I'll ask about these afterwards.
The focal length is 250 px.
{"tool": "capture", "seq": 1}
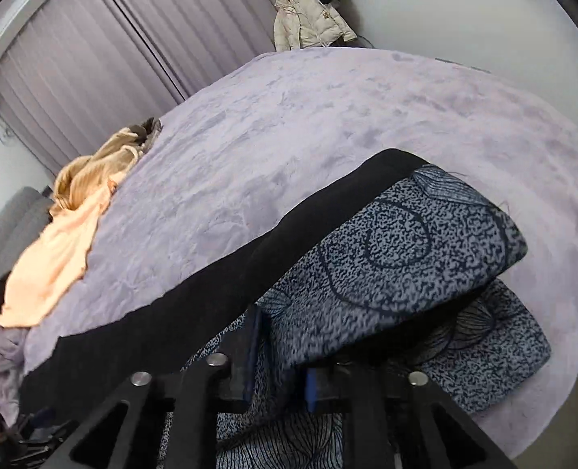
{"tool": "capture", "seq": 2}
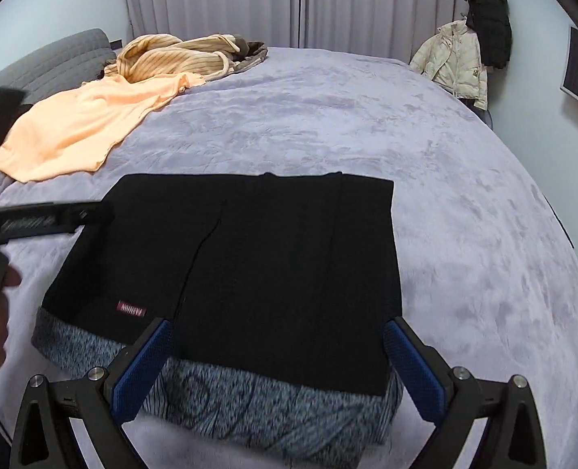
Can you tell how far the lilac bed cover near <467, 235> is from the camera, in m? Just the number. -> 0.217
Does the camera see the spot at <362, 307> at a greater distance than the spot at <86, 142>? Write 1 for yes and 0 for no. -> 0
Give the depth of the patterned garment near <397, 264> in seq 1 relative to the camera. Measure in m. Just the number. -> 0.077
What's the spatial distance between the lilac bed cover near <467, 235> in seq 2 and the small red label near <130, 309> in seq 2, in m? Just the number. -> 0.304
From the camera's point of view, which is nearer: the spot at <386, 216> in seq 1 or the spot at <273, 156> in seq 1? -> spot at <386, 216> in seq 1
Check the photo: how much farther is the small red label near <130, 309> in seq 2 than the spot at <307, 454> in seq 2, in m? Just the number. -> 0.045
